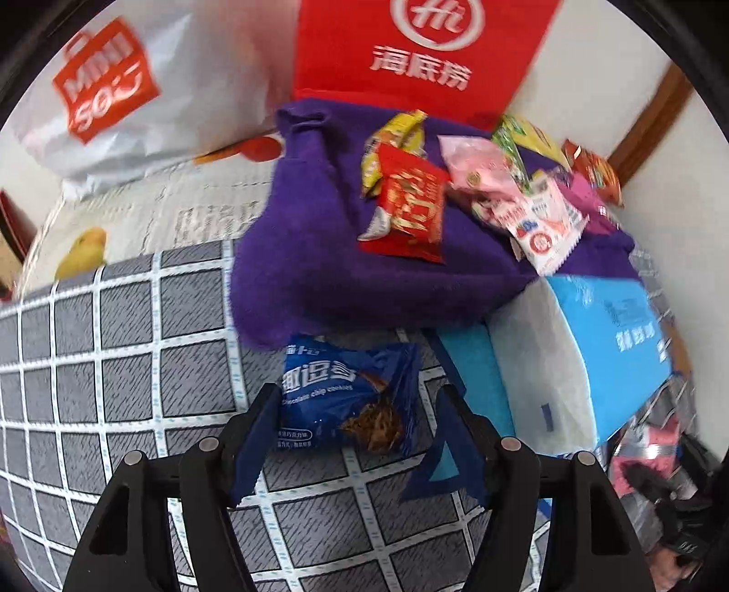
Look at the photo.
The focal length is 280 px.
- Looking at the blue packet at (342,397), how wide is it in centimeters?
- 4.1 cm
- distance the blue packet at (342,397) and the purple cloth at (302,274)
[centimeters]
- 5.1 cm
